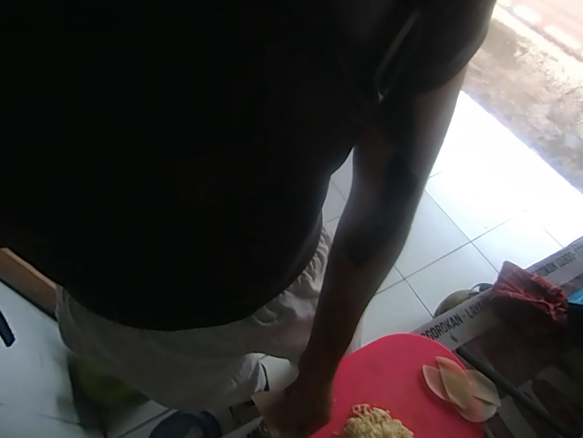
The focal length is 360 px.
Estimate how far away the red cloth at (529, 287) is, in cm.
72.8
